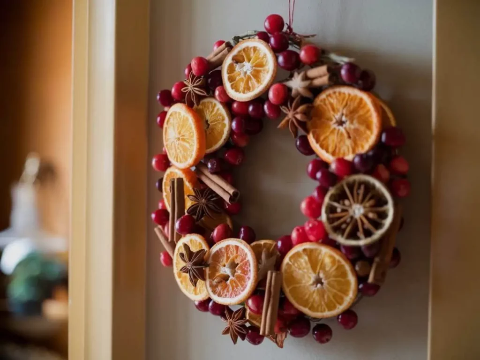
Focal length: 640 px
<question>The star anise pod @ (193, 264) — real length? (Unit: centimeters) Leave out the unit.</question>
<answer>3.8</answer>
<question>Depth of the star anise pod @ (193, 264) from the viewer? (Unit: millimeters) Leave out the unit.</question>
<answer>569</answer>
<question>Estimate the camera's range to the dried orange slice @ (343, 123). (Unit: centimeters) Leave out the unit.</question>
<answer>52.6</answer>
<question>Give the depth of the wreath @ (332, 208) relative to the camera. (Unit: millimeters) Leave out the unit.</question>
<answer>521</answer>
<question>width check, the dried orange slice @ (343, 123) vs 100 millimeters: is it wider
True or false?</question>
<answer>False</answer>
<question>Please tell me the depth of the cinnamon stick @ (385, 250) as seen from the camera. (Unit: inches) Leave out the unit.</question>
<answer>20.2</answer>
